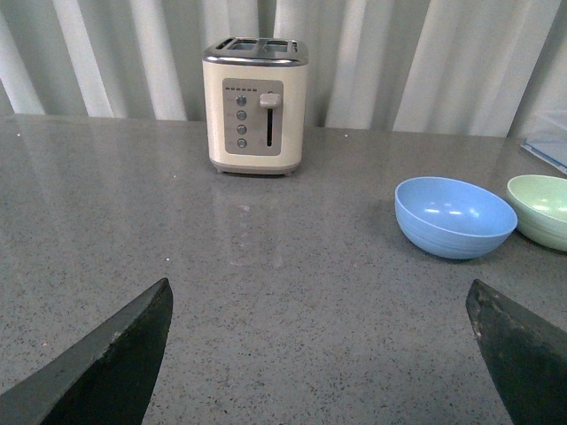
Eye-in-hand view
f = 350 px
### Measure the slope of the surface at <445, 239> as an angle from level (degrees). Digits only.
74

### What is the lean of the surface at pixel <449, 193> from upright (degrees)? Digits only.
20

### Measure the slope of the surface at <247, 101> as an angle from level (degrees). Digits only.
89

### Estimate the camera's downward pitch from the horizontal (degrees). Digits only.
31

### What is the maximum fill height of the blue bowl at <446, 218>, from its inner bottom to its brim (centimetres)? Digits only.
4.4

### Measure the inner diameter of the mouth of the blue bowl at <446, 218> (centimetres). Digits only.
12.7

